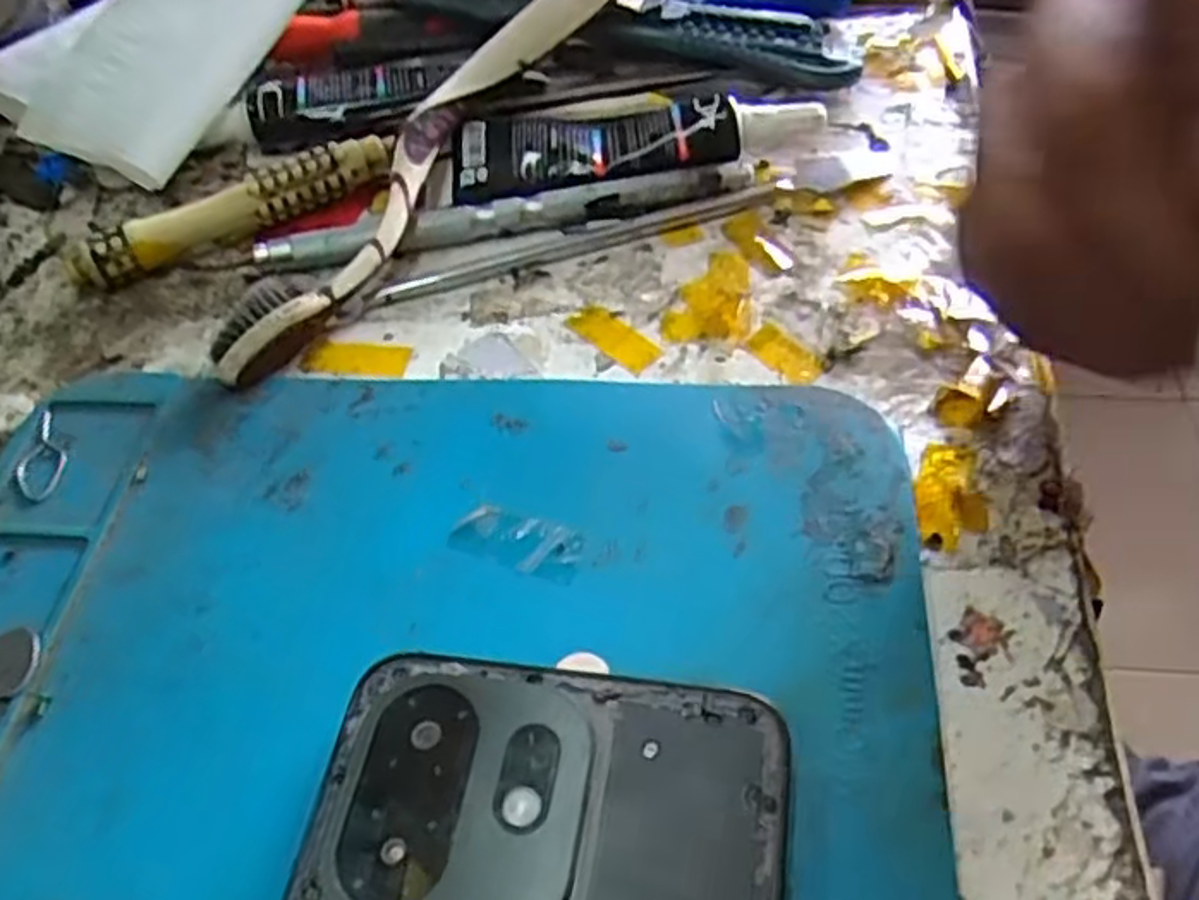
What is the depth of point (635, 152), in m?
0.26
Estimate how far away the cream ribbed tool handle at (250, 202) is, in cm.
26.6
